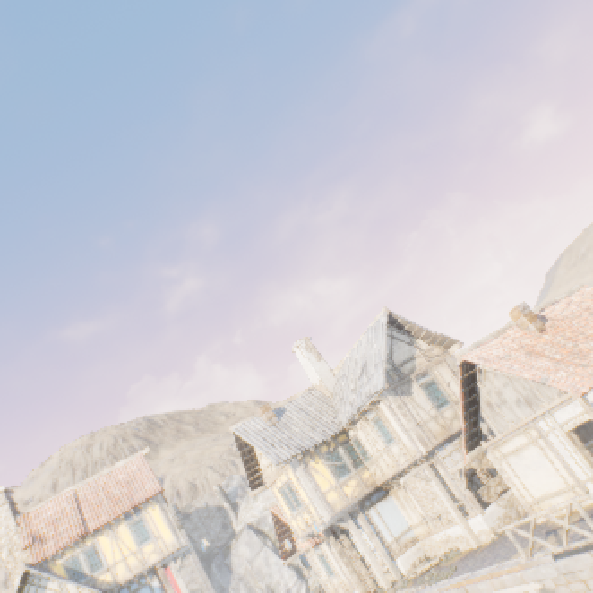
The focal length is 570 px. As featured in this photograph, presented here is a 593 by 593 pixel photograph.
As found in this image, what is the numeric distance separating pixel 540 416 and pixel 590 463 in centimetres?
193

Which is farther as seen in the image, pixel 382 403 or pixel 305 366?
pixel 305 366

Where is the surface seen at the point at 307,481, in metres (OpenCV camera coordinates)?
(0.55, 8.29, 25.43)

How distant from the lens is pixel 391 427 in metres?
23.9

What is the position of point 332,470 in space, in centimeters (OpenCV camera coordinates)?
(171, 801, 2602)

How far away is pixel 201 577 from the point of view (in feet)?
202

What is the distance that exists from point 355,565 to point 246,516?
4312cm

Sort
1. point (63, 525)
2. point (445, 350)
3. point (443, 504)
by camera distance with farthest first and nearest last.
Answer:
point (63, 525), point (445, 350), point (443, 504)

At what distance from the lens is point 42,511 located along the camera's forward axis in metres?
31.4

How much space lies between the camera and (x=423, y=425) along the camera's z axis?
920 inches

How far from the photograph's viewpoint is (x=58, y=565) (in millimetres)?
28803

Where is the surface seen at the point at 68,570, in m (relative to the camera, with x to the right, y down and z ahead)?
(-11.10, 13.59, 28.76)

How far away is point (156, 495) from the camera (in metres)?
30.7

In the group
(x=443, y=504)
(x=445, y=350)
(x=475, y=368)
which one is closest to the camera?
(x=475, y=368)

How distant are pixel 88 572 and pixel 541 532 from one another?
22.0m

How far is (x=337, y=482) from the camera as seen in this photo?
84.4ft

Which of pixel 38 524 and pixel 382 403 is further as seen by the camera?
pixel 38 524

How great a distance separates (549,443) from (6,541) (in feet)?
90.4

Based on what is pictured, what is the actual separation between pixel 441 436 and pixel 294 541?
14.0 m

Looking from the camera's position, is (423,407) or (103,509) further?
(103,509)

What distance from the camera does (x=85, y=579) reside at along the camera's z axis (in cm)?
2868

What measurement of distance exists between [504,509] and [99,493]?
2133 cm

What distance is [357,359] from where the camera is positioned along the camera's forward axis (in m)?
27.0
